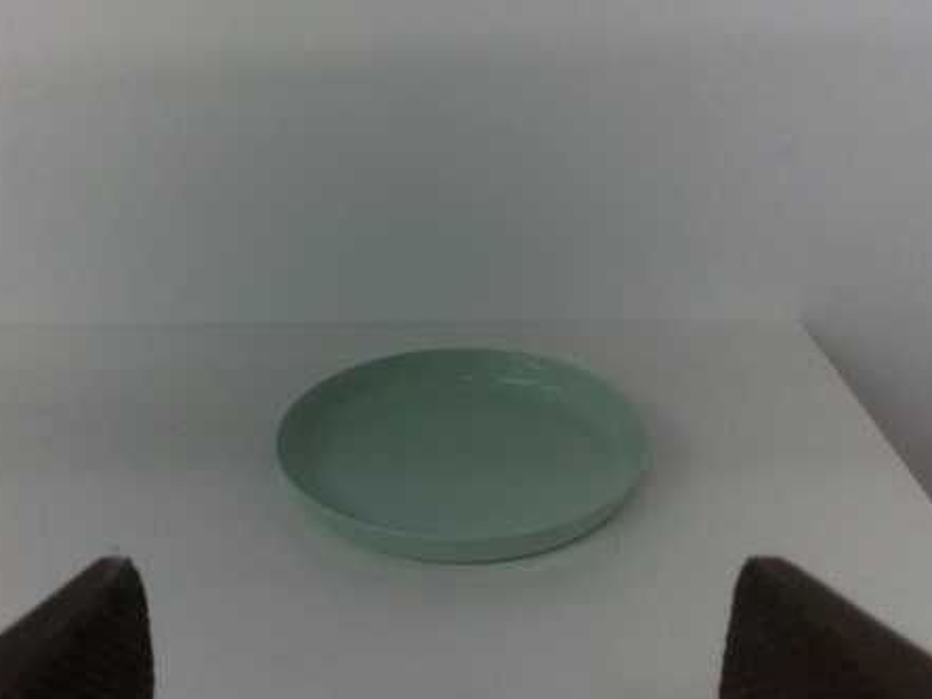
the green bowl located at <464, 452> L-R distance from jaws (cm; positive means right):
3.4
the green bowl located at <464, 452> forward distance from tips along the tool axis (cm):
35.4
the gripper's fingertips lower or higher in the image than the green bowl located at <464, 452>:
lower
